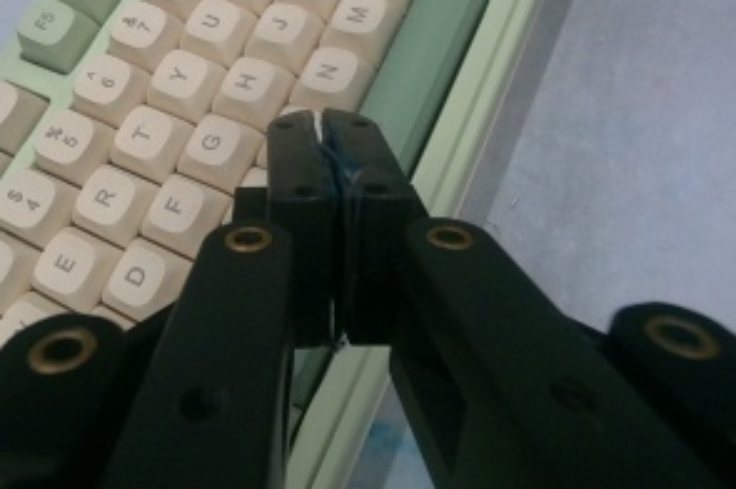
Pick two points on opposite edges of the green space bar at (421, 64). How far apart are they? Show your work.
Actual span ≈ 1.8 cm
Opposite edges: (390, 50), (453, 79)
Apparent span = √((453 − 390)² + (79 − 50)²) = 69 px
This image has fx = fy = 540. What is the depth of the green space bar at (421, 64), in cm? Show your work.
Distance = focal length × actual span ÷ apparent span = 540 × 1.8 ÷ 69 = 14.1 cm
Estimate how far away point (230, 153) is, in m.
0.133
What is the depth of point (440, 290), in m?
0.067
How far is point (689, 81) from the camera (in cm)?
14.6
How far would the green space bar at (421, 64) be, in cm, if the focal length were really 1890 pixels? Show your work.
Distance = focal length × actual span ÷ apparent span = 1890 × 1.8 ÷ 69 = 49.3 cm
